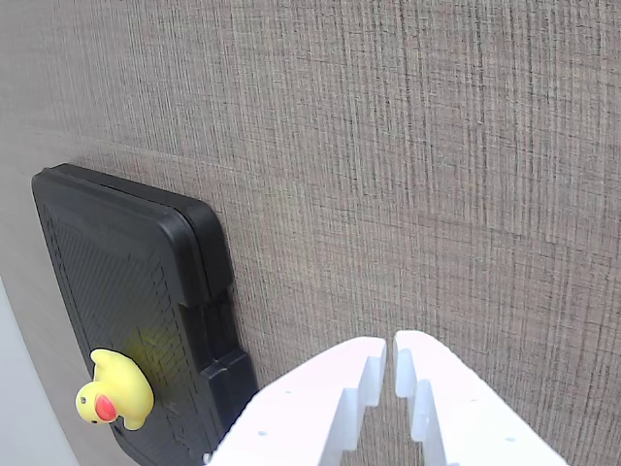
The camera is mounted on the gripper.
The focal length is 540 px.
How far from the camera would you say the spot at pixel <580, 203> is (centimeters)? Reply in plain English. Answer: In this image, the depth of the spot at pixel <580, 203> is roughly 10.2 centimeters.
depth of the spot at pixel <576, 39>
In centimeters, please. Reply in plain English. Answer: From the viewpoint of this photo, the spot at pixel <576, 39> is 8.8 centimeters away.
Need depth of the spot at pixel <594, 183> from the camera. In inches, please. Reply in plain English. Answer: From where the picture was taken, the spot at pixel <594, 183> is about 3.9 inches away.
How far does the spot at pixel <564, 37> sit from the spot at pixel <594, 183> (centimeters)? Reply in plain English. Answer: The estimated distance from the spot at pixel <564, 37> to the spot at pixel <594, 183> is 3.0 centimeters.
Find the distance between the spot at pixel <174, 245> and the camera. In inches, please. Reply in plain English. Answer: The z-distance from the camera to the spot at pixel <174, 245> is 6.0 inches.
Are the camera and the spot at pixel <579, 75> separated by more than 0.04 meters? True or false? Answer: true
